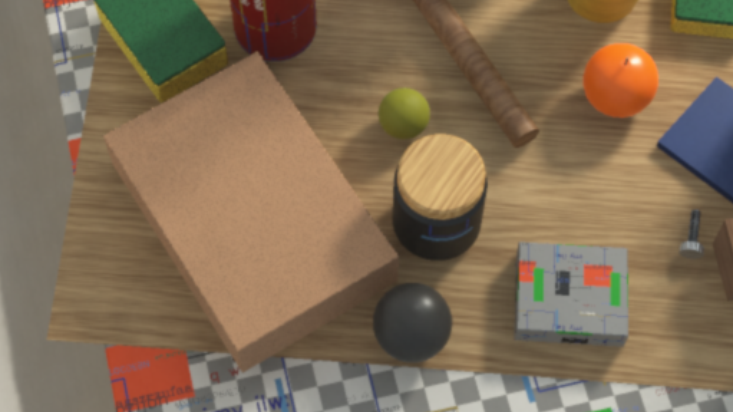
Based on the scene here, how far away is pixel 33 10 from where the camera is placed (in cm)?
212.9

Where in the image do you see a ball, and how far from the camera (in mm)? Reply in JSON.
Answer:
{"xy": [403, 114], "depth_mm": 1270}

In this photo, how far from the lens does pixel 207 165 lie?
1.236m

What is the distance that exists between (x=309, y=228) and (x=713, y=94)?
36.6cm

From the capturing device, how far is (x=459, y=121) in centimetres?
131.3

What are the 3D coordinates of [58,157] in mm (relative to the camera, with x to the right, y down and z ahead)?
(-401, -63, 2023)

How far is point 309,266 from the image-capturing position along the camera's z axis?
1.202 metres

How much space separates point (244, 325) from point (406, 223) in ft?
0.487

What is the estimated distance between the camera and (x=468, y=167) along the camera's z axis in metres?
1.189

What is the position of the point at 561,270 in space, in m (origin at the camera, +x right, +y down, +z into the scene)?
(0.153, 0.051, 1.230)

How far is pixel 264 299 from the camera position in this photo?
119.1cm

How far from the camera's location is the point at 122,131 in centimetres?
124.9

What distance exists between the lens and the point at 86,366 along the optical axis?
1.818m

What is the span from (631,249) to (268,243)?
11.61 inches
